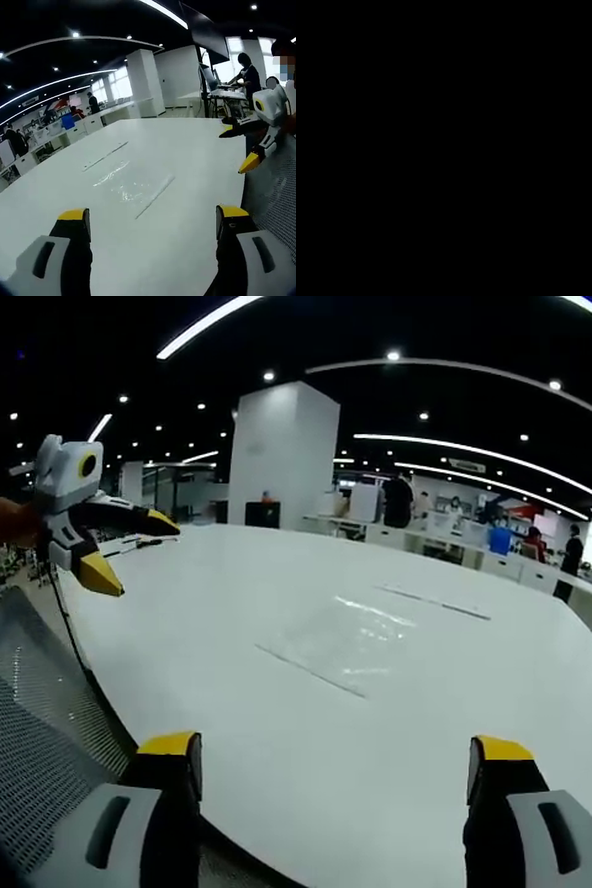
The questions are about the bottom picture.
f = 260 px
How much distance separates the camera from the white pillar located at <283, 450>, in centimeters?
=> 236 centimeters
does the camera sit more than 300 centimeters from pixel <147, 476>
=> yes
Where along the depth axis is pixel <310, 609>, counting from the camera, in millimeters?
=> 467 millimeters
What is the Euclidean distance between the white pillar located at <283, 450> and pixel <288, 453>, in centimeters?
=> 6 centimeters
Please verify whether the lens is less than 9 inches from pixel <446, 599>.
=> no
